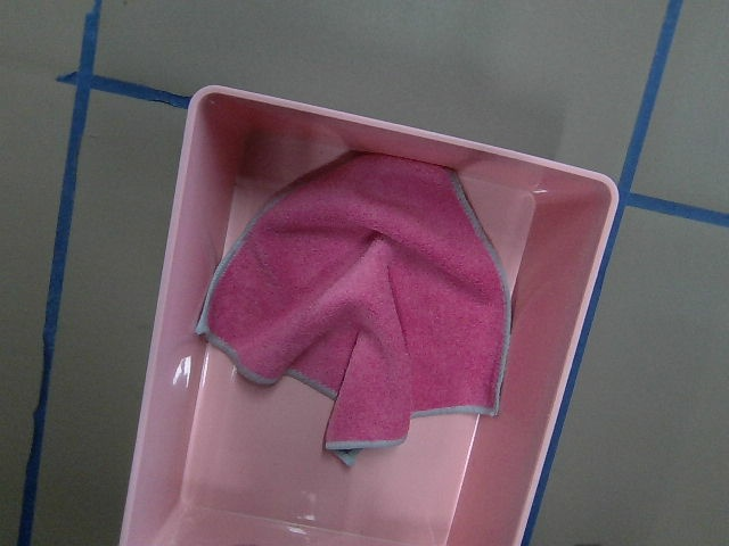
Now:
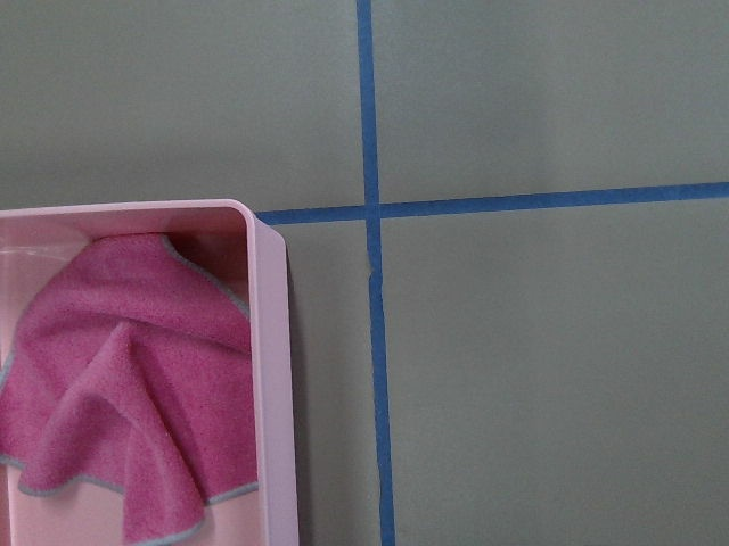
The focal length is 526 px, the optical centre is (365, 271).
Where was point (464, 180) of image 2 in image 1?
[705, 193]
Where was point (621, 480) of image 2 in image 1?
out of view
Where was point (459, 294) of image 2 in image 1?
[668, 289]
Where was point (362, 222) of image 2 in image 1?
hidden
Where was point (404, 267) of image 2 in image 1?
[632, 255]
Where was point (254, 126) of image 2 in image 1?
[544, 87]
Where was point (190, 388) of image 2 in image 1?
[418, 314]
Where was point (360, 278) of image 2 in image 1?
hidden
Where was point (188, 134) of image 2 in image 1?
[479, 74]
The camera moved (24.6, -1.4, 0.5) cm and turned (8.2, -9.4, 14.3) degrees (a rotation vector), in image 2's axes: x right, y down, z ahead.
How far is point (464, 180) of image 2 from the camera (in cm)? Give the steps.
Match in image 1: (705, 193)
Lens distortion: small
With the camera's turn undone = (705, 193) rotated by (-8.2, 9.4, -14.3) degrees = (807, 162)
Parallax in x = 807 − 464 = 343 px
Pixels from centre = 807 − 365 = 442 px
Depth = (focal length × move right − pixels from centre × move ahead) ÷ parallax = (526 × 24.6 − 442 × 0.5) ÷ 343 = (12939.6 − 221) ÷ 343 = 12718.6 ÷ 343 = 37.1 cm
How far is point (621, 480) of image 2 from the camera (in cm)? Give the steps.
Match in image 1: out of view, so can't triangulate
Depth ≈ 36.3 cm
